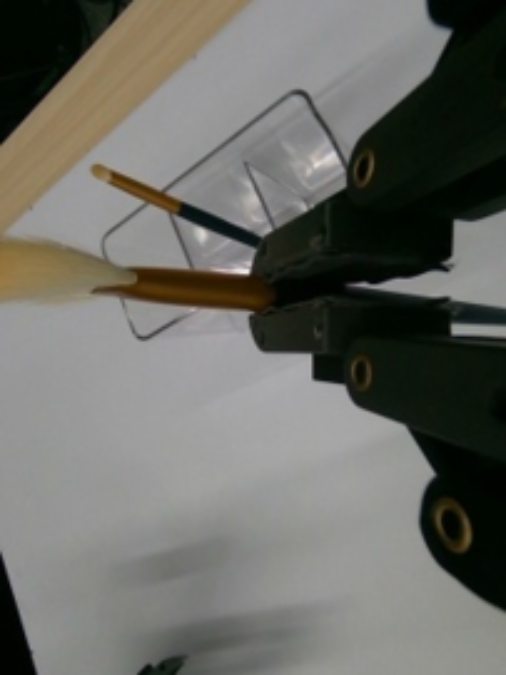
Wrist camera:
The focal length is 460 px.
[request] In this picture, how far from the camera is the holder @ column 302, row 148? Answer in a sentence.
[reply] Looking through the camera, the holder @ column 302, row 148 is about 23.4 cm away.
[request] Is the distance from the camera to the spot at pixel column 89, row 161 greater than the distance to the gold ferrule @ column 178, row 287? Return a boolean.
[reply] true
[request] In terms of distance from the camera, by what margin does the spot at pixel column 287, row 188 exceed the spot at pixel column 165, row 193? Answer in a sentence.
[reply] The depth of the spot at pixel column 287, row 188 exceeds that of the spot at pixel column 165, row 193 by 4.7 cm.
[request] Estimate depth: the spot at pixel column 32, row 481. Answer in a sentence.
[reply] The camera sees the spot at pixel column 32, row 481 at a depth of 43.3 cm.
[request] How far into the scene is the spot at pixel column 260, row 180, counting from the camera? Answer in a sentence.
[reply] The distance between the lens and the spot at pixel column 260, row 180 is 23.4 cm.
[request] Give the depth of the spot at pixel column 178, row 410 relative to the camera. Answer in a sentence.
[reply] Along the camera's viewing axis, the spot at pixel column 178, row 410 is 35.2 cm out.
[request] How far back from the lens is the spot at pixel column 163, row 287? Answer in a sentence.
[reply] The depth at the spot at pixel column 163, row 287 is 9.1 cm.
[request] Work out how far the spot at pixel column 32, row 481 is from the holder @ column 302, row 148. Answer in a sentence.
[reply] The holder @ column 302, row 148 lies at a distance from the spot at pixel column 32, row 481 of about 38.7 cm.
